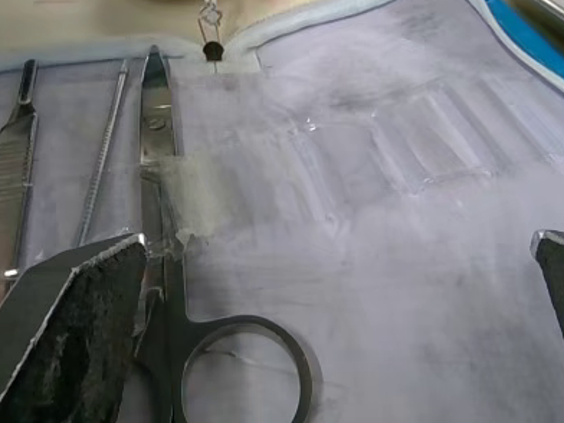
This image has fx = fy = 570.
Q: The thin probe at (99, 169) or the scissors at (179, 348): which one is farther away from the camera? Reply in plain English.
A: The thin probe, it's more distant.
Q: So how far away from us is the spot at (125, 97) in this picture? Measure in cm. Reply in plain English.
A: Somewhere near 15.4 centimetres.
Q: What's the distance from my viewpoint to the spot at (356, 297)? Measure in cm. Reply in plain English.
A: 10.3 centimetres, roughly.
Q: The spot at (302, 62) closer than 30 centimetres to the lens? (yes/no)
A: Yes.
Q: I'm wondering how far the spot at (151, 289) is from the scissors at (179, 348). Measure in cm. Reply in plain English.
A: It comes to 1.5 centimetres.
